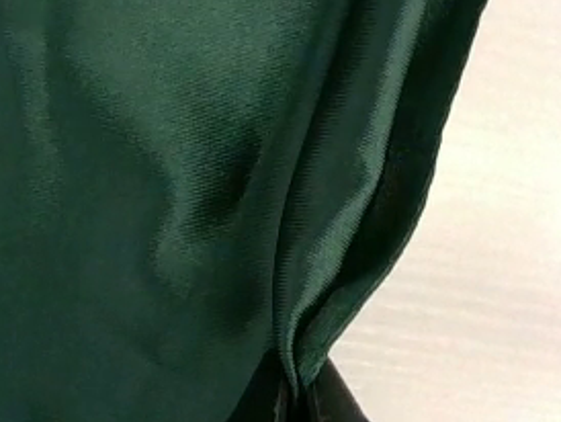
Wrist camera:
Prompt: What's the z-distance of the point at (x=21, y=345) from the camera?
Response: 0.172 m.

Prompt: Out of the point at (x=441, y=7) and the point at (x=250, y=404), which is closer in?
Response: The point at (x=250, y=404).

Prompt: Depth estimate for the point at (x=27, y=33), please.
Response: 0.170 m.

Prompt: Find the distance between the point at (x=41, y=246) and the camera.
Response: 0.172 m.

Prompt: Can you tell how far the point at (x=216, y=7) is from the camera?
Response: 0.178 m.

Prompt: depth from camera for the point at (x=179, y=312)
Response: 0.179 m.

